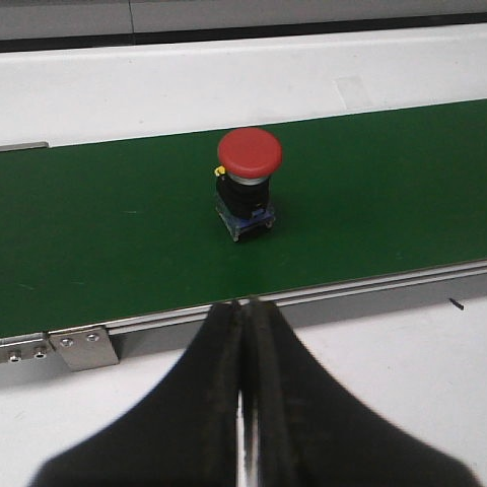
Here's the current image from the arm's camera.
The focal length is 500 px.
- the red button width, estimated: 3.6 cm
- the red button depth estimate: 28.0 cm
